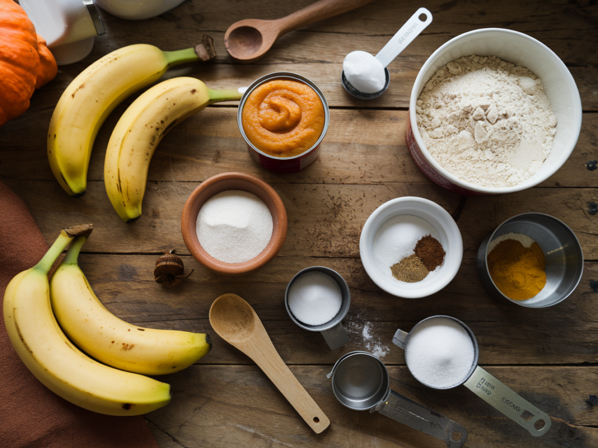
Guess how far the measuring cup filled with sugar at 459,366 is from the lens.
A) 0.160 meters
B) 0.262 meters
C) 0.703 meters
D) 0.429 meters
D) 0.429 meters
Guess how far the white ceramic bowl at 517,56 is from the lens.
A) 0.277 meters
B) 0.439 meters
C) 0.695 meters
B) 0.439 meters
Guess how far the large bowl of flour at 492,113 is from the lens.
A) 0.413 meters
B) 0.906 meters
A) 0.413 meters
Guess how far the ripe banana at 100,104 is from the lens.
A) 0.441 meters
B) 2.432 meters
C) 1.377 meters
D) 0.780 meters
A) 0.441 meters
Guess how far the yellow banana at 117,330 is from the lens.
A) 0.078 meters
B) 0.136 meters
C) 0.416 meters
D) 0.238 meters
C) 0.416 meters
Guess how far point 11,104 is from the lens.
A) 0.394 meters
B) 0.722 meters
A) 0.394 meters
If I'm looking through this camera, how far away is point 133,205?
A) 0.810 meters
B) 0.444 meters
B) 0.444 meters
what is distance of point 16,375 to the camera
A) 0.812 meters
B) 0.425 meters
C) 0.116 meters
D) 0.222 meters
B) 0.425 meters
